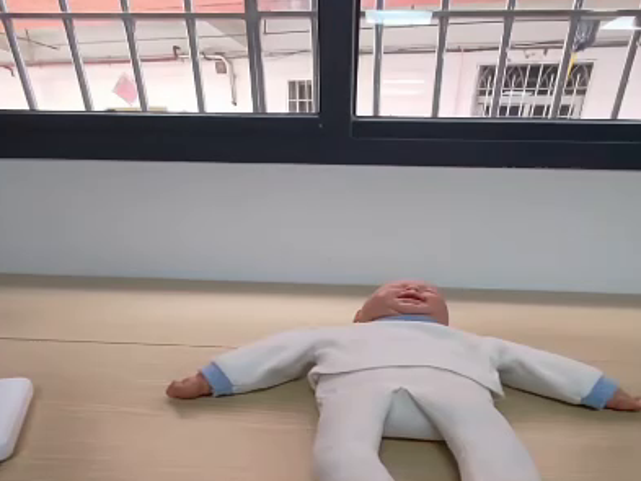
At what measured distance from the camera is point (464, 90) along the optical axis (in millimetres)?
4808

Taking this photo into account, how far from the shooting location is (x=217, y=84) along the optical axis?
18.315 ft

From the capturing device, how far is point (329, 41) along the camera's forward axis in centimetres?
94.3

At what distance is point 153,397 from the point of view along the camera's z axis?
50.7 cm

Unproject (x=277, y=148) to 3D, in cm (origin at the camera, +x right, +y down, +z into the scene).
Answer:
(-7.2, -19.7, 100.8)

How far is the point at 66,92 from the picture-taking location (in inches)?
231.92

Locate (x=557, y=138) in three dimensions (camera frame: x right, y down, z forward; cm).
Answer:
(42.0, -22.6, 99.3)

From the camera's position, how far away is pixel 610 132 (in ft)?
3.23

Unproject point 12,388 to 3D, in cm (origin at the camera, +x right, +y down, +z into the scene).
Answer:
(-29.4, 18.4, 47.7)

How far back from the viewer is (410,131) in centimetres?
99.1

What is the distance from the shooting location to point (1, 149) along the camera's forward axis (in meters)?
1.04

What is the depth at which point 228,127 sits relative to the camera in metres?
1.02
